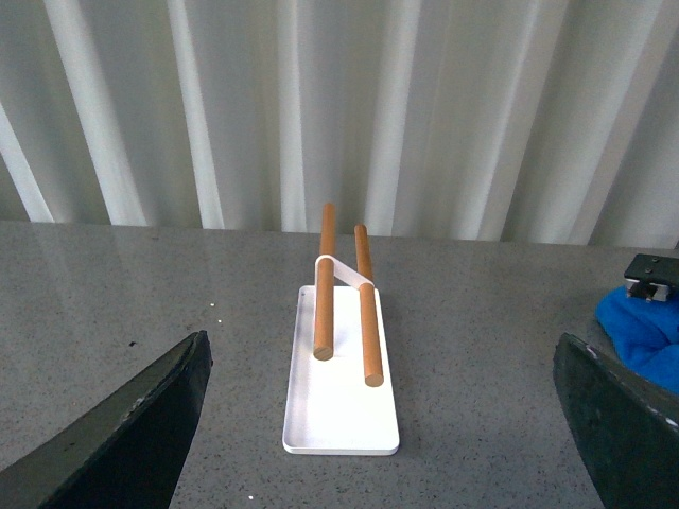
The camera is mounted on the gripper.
How far from the camera would you say the spot at (211, 159) is? Report lengths in inches.
Answer:
25.5
How far from the camera would you say the spot at (362, 251) is? Report lengths in inches.
Answer:
18.0
How far from the camera would you say the spot at (614, 220) is? Report lengths in inches.
Answer:
29.7
How far from the camera would you say the spot at (575, 193) is? Report lengths in inches.
Answer:
27.1
